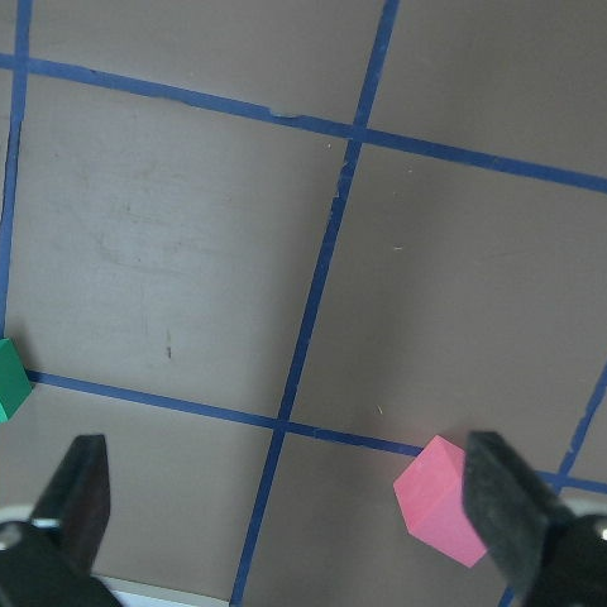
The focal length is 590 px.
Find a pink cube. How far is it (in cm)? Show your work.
Pixel: (429, 486)
Opposite edges: (424, 449), (448, 555)
Apparent size = √((448 - 424)² + (555 - 449)²) = 109 px
Real size ≈ 8.1 cm
Distance from the camera = focal length × real size / apparent size = 590 × 8.1 / 109 = 43.8 cm
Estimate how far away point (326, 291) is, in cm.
45.3
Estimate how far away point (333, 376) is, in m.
0.47
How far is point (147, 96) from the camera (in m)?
0.41
